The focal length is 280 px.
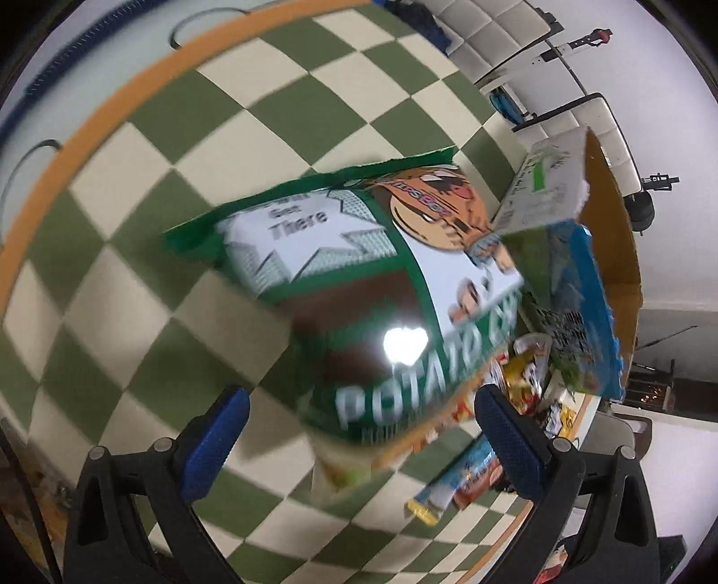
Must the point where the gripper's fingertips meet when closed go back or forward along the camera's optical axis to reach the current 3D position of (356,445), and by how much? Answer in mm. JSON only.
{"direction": "back", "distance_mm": 31}

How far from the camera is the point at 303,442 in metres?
0.197

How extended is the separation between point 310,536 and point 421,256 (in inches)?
10.90

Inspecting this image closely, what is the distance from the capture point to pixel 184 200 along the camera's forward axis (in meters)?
0.156

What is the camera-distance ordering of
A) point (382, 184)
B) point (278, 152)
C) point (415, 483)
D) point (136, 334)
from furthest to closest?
point (415, 483) → point (278, 152) → point (136, 334) → point (382, 184)

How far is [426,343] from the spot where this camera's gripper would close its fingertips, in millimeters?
47

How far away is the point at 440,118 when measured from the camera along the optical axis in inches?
9.59

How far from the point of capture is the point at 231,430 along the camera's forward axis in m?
0.093

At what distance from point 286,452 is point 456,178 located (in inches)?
8.83

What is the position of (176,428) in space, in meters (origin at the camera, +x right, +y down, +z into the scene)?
(-0.138, 0.092, 0.157)

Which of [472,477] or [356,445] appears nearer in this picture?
[356,445]

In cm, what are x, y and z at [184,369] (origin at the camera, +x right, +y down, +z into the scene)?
(-12.4, 4.5, 16.1)

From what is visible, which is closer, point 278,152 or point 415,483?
point 278,152

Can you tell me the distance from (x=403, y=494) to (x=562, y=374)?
0.300m

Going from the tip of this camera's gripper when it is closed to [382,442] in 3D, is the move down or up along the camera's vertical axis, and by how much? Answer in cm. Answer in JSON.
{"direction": "down", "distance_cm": 2.0}

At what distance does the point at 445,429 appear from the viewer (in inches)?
9.92

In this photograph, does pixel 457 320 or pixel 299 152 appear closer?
pixel 457 320

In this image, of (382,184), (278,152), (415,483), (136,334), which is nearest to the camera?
(382,184)

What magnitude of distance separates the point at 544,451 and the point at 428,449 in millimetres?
207

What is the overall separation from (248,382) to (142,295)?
10.1 cm

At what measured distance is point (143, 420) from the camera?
5.72 inches

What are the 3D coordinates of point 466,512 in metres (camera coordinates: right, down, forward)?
(0.148, 0.292, 0.287)

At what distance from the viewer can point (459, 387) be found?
0.111m

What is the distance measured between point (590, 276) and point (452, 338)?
0.195 m

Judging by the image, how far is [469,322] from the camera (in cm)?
10.4

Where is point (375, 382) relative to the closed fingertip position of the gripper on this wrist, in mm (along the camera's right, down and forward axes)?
(5, -9, -41)

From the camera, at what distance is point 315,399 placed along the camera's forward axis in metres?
0.096
